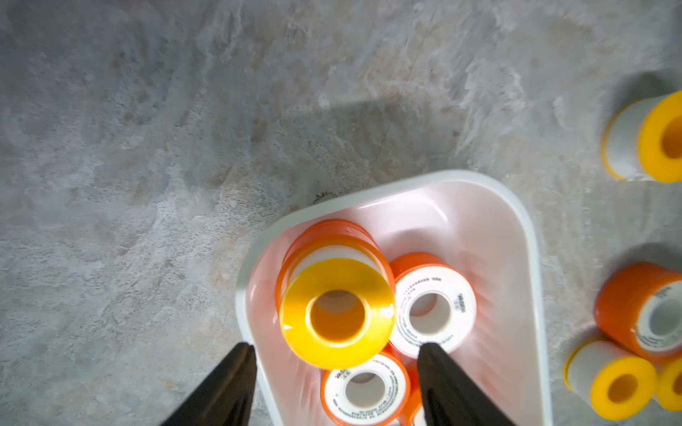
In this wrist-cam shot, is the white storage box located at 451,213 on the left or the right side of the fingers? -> To reach the white storage box located at 451,213, the hand has to go right.
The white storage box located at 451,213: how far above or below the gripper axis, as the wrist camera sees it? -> In the gripper frame, the white storage box located at 451,213's up/down displacement from the approach line is 0.5 cm up.
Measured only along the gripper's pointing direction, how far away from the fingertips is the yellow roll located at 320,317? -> The approach-axis offset between the TCP and the yellow roll located at 320,317 is 2.9 cm.
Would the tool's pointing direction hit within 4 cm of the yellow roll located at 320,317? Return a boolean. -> True
